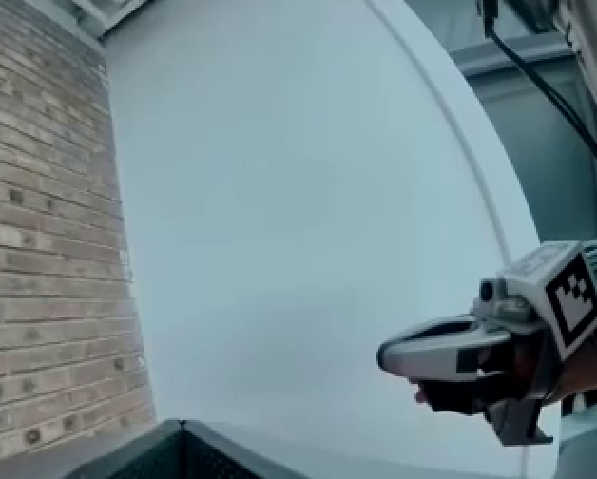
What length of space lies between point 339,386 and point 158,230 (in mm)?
712

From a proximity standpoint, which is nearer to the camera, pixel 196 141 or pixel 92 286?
pixel 92 286

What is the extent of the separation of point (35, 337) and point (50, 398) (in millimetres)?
152

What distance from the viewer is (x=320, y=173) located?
0.824 m

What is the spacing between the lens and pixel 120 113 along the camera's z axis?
0.995 meters

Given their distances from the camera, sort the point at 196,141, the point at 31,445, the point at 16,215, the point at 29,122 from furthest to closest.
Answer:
the point at 196,141
the point at 29,122
the point at 16,215
the point at 31,445

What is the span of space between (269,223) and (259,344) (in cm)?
33.6

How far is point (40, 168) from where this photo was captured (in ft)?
1.879

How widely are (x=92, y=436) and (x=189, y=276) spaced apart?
0.538 meters

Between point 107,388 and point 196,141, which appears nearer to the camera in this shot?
point 107,388

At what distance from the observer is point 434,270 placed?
0.739 m

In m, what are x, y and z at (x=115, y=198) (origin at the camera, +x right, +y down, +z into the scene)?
(-0.626, -0.166, 0.874)

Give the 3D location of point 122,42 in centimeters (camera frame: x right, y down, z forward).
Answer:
(-72.6, -99.0, 108.4)

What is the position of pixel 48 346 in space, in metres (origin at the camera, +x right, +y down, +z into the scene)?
(-0.548, 0.244, 0.450)

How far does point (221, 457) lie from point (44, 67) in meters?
1.219

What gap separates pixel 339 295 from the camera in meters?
0.758

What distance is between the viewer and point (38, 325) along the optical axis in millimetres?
443

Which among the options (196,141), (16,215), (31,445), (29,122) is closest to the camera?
(31,445)

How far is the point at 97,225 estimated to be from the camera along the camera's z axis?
0.749 m

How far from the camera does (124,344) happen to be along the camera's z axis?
709 millimetres

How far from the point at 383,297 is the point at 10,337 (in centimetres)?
87.2

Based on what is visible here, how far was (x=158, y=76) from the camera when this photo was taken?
0.991 metres

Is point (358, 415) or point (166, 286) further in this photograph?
point (166, 286)
